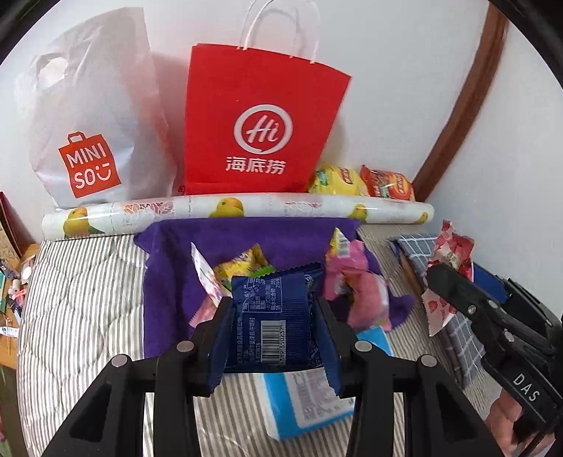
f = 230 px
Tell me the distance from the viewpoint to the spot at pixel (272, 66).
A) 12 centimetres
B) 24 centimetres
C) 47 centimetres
B
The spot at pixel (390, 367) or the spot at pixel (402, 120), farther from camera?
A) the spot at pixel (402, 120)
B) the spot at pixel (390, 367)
A
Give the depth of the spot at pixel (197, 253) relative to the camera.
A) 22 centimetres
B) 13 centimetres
A
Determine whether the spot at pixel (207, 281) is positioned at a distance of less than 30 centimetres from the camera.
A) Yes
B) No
A
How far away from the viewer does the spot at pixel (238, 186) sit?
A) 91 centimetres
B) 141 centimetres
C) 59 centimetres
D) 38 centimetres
D
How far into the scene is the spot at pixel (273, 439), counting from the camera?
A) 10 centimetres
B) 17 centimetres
B
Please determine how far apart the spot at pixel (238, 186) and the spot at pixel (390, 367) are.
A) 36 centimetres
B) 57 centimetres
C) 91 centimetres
A
